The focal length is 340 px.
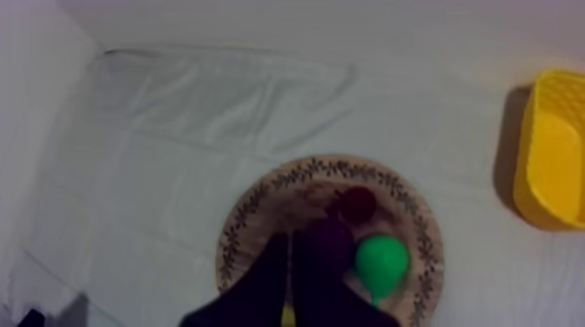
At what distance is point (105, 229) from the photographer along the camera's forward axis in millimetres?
508

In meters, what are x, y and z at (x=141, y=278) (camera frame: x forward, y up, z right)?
(0.468, -0.179, -0.252)

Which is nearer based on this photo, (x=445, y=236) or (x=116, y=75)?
(x=445, y=236)

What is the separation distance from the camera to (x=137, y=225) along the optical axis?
1.638ft

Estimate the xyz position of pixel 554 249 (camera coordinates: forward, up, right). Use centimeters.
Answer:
(37.3, -12.0, 35.8)

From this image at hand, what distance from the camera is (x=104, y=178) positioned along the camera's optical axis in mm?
543

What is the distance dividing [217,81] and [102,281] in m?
0.401

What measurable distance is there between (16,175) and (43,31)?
321 millimetres

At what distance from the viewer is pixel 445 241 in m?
0.412

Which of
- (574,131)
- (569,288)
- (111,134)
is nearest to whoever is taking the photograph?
(569,288)

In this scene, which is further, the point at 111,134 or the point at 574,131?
the point at 111,134

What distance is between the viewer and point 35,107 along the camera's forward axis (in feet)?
1.888

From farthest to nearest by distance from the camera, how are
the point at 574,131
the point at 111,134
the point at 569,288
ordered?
the point at 111,134 → the point at 574,131 → the point at 569,288

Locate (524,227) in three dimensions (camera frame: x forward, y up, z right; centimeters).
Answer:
(39.4, -8.8, 31.0)

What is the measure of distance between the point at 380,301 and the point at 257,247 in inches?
7.09

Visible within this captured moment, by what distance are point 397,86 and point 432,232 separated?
8.96 inches

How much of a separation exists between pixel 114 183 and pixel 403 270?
1.601 feet

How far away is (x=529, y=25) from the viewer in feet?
1.141

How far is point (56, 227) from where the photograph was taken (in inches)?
20.90

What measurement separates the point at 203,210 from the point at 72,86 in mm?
495

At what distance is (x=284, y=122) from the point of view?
1.679 feet

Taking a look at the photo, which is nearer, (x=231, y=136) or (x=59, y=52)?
(x=231, y=136)

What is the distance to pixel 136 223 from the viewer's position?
501 mm
